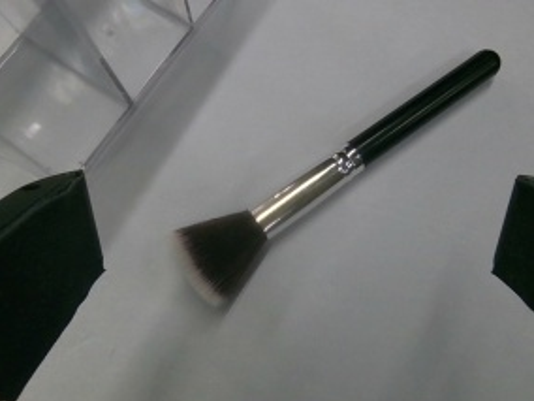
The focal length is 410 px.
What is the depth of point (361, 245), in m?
0.157
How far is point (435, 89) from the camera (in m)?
0.160
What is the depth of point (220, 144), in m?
0.163
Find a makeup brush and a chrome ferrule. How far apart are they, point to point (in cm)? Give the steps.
Makeup brush: pixel (220, 245), depth ≈ 14.0 cm
Chrome ferrule: pixel (303, 192), depth ≈ 15.2 cm
Offset across the image ≈ 3.5 cm
Depth offset = 15.2 - 14.0 = 1.2 cm
Total distance = √(offset across the image² + depth offset²) = √(3.5² + 1.2²) = 3.7 cm
